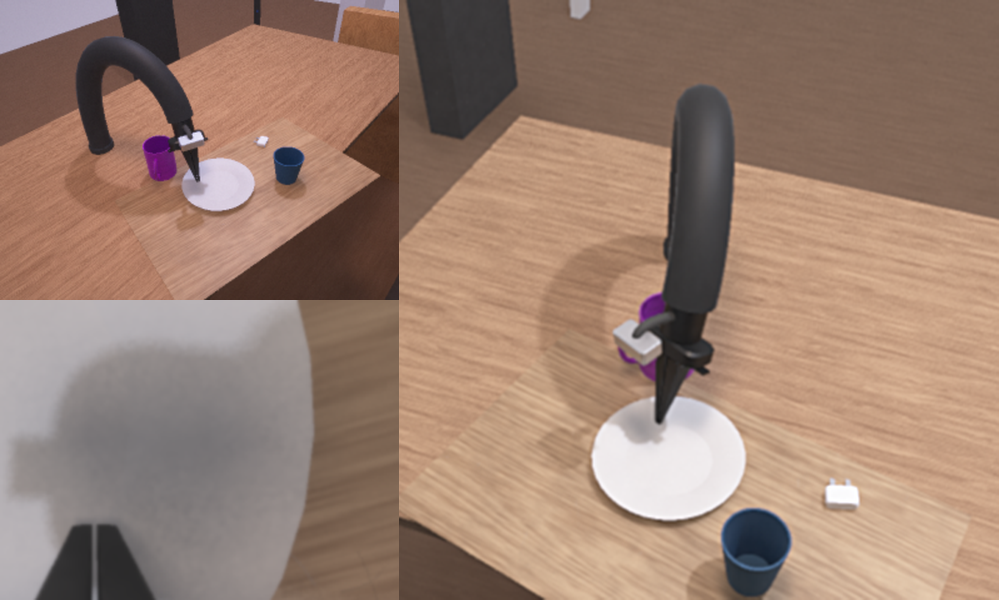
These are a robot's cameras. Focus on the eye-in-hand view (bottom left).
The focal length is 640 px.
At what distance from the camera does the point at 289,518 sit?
0.557 ft

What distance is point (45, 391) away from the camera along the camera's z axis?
17.4 cm

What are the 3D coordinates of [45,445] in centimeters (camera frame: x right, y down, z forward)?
(-4.3, -0.1, 17.5)

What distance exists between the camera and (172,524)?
17.3 cm

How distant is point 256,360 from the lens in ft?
0.56

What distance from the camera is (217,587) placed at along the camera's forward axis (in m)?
0.17

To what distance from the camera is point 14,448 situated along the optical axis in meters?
0.17

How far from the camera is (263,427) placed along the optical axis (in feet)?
0.56

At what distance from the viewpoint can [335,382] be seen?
186 millimetres

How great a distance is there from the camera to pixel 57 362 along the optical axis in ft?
0.57
